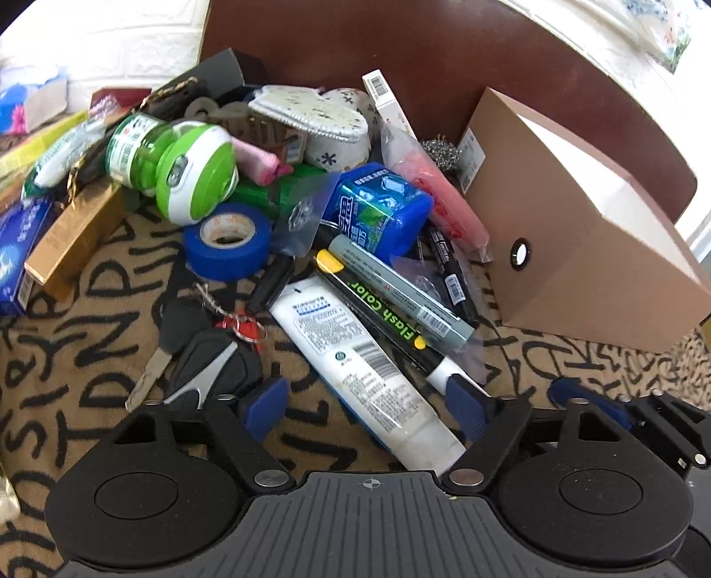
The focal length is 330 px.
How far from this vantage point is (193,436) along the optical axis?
0.265 ft

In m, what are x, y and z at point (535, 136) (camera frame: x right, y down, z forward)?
(0.139, -0.138, 0.226)

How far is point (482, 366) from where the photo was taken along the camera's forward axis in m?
0.208

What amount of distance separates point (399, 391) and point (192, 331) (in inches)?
4.40

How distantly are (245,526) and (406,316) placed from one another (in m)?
0.156

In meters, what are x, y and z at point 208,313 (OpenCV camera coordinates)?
(-0.088, 0.007, 0.169)

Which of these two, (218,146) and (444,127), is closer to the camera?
(218,146)

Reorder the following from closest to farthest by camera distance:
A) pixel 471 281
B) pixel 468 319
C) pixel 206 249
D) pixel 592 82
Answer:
pixel 206 249 < pixel 468 319 < pixel 471 281 < pixel 592 82

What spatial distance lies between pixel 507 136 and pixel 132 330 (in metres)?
0.338

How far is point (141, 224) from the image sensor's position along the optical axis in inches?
7.49

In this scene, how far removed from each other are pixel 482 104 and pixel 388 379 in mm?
340

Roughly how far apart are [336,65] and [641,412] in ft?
1.408

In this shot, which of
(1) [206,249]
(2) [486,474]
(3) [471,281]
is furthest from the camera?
(3) [471,281]

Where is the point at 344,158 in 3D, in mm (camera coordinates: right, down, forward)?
(-20, -118, 256)

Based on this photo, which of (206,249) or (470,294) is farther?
(470,294)

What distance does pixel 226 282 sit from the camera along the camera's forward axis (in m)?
0.189

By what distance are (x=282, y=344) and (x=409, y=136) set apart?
0.212 m

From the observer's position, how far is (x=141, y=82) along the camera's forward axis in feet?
0.965

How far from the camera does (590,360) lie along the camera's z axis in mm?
256

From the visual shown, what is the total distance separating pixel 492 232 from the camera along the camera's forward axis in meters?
0.285

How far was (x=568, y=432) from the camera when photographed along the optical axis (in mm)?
72

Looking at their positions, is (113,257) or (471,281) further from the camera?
(471,281)

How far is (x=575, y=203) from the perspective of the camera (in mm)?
181
